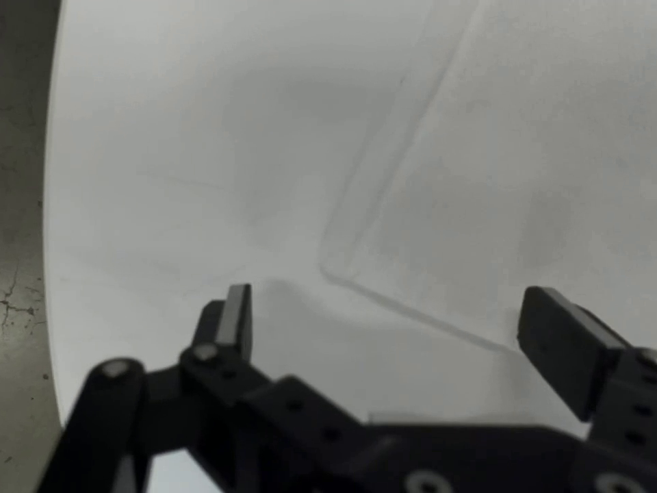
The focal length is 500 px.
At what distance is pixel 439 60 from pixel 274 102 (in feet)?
0.18

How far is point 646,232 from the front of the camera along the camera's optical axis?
177 millimetres

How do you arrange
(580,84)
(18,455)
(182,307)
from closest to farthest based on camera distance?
(580,84) → (182,307) → (18,455)

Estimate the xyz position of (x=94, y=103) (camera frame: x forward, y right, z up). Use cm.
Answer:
(17.3, -8.3, 5.1)

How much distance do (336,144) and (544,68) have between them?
0.07 metres

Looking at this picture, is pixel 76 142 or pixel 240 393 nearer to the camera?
pixel 240 393

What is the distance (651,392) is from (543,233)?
0.08 meters

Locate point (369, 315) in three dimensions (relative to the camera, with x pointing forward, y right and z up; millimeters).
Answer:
(188, 15, -26)

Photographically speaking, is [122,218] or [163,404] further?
[122,218]

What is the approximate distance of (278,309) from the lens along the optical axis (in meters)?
0.19

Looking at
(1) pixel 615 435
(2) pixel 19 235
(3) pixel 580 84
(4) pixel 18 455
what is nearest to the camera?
(1) pixel 615 435

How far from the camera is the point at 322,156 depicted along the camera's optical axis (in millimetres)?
175

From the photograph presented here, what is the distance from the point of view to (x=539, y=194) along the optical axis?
0.576ft

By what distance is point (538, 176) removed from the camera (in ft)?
0.57

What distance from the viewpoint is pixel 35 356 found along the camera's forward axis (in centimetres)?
103.3

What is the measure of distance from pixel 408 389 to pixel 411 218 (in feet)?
0.22

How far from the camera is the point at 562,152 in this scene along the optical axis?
0.17 metres

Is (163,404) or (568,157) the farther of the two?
(568,157)

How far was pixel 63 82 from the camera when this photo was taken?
0.561 feet

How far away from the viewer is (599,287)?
182mm

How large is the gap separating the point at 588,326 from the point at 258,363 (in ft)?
0.37

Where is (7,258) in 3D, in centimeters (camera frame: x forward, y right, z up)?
(97.7, -65.4, -2.4)

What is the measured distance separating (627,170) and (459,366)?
0.287ft
